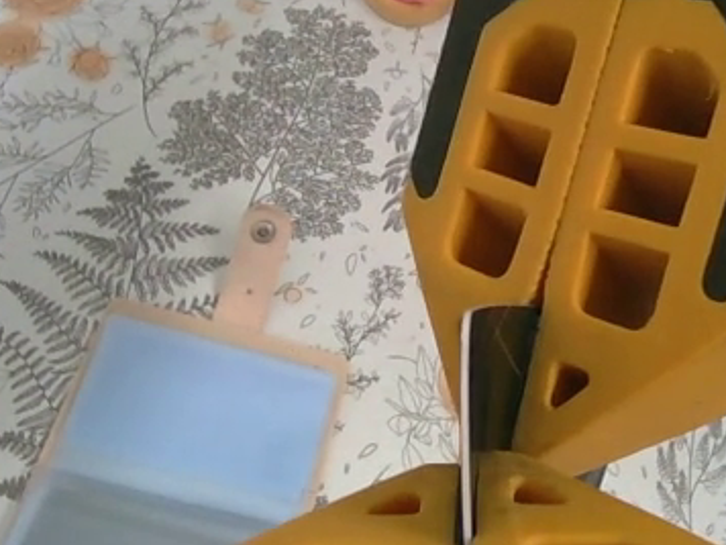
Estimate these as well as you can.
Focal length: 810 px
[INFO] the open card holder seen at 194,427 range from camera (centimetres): 32
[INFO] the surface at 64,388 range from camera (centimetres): 34
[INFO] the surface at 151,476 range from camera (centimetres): 32
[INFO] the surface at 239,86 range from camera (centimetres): 42
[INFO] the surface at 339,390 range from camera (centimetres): 35
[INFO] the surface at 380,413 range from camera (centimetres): 35
